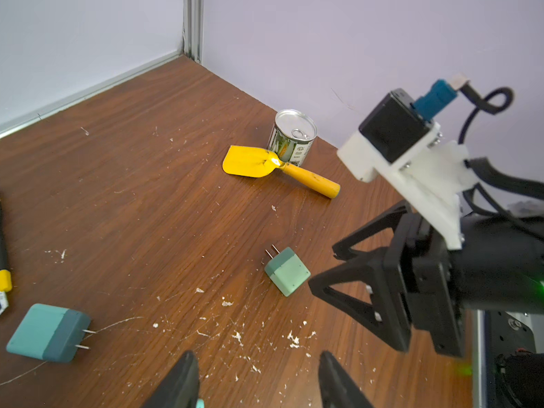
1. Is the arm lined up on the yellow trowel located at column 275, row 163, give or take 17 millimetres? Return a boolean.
False
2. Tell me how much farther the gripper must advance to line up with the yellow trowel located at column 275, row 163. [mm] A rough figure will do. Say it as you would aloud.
Three hundred eighteen millimetres
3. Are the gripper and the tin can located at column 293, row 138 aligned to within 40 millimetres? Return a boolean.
False
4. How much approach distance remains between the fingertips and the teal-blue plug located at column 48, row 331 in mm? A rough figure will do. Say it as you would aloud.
Eighty-two millimetres
